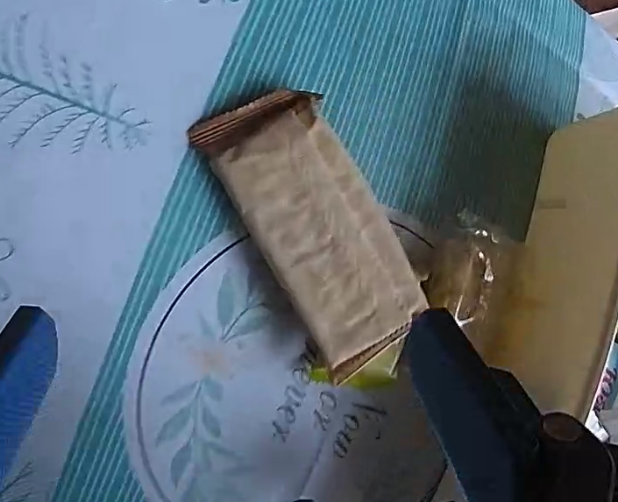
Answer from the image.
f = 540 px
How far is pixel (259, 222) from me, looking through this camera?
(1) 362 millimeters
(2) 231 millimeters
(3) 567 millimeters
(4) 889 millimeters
2
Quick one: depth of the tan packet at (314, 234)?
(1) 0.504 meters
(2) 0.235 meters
2
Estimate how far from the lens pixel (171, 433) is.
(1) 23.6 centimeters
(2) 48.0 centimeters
1
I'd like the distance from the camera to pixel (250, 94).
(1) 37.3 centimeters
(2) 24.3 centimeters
2
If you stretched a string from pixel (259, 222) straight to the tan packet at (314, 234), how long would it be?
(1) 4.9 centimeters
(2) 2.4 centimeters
2
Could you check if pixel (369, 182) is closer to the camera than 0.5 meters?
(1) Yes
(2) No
1
